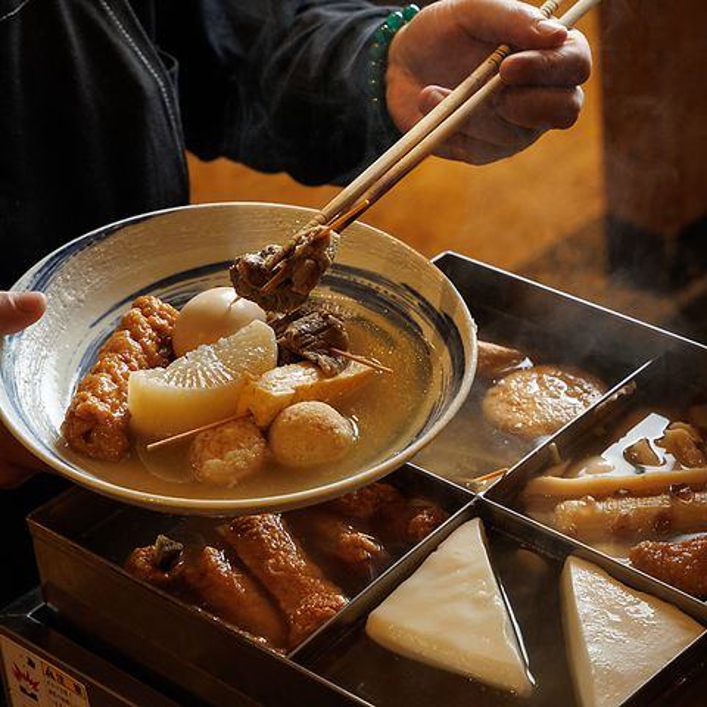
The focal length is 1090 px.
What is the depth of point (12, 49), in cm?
67.1
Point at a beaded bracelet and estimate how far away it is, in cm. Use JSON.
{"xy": [382, 64], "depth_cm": 71.7}
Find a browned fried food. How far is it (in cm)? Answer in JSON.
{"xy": [112, 376], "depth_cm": 55.1}
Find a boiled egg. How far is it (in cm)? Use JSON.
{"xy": [212, 318], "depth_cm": 58.3}
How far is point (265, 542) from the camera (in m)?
0.53
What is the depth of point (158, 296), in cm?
61.3
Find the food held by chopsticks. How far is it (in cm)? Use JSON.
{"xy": [285, 270], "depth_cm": 53.4}
